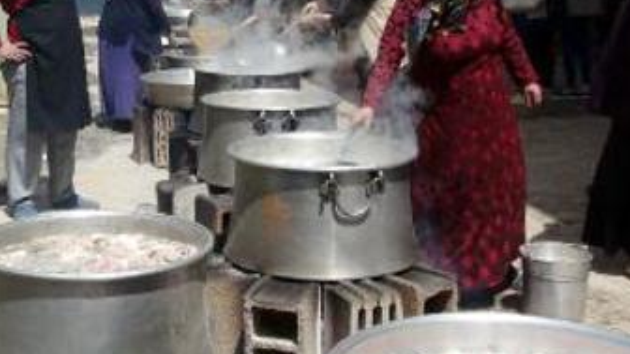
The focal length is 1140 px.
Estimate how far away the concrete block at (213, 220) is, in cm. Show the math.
Edge pixels: (218, 192), (218, 252)
Actual size ≈ 26.2 cm
Size in pixels = 252 - 192 = 60 px
Distance from the camera = focal length * actual size / size in pixels = 1140 * 26.2 / 60 = 497.8 cm
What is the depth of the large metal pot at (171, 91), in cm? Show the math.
Edge pixels: (142, 88), (194, 88)
Actual size ≈ 36.8 cm
Size in pixels = 194 - 142 = 52 px
Distance from the camera = focal length * actual size / size in pixels = 1140 * 36.8 / 52 = 806.8 cm
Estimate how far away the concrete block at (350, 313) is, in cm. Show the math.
Edge pixels: (333, 283), (333, 345)
Actual size ≈ 20.7 cm
Size in pixels = 345 - 283 = 62 px
Distance from the camera = focal length * actual size / size in pixels = 1140 * 20.7 / 62 = 380.6 cm
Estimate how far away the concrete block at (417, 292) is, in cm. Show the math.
Edge pixels: (387, 283), (455, 283)
Actual size ≈ 23.1 cm
Size in pixels = 455 - 387 = 68 px
Distance from the camera = focal length * actual size / size in pixels = 1140 * 23.1 / 68 = 387.3 cm
